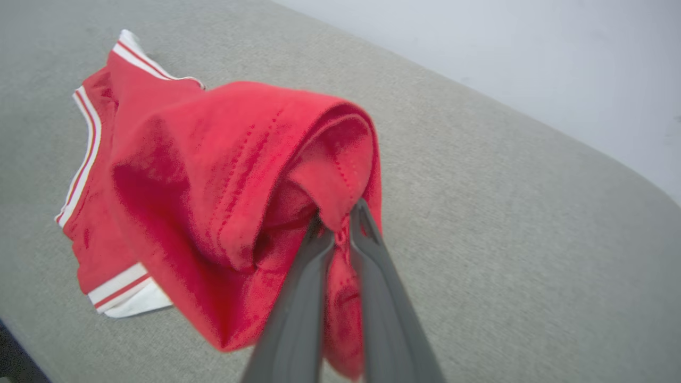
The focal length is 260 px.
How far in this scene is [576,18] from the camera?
1.250 feet

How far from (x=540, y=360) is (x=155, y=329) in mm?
281

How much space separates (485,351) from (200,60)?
409mm

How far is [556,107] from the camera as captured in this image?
0.48m

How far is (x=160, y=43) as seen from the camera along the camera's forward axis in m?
0.32

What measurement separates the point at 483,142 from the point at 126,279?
0.36 metres

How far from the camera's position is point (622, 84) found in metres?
0.40

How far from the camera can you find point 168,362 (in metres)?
0.17

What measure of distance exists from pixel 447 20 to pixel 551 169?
35.1cm

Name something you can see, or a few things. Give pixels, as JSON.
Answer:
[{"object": "garment", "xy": [223, 181]}]

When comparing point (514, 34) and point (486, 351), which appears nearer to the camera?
point (486, 351)

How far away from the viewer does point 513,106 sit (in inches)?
20.53

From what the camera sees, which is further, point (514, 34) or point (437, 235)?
point (514, 34)

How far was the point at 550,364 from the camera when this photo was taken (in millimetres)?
184

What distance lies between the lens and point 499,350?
186 millimetres

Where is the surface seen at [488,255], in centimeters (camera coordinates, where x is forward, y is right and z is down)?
(22.2, 12.9, 5.7)

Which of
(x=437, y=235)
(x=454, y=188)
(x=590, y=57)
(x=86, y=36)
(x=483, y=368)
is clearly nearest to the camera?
(x=483, y=368)

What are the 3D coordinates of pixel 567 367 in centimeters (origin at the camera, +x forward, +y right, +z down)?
(18.4, 17.2, 13.5)
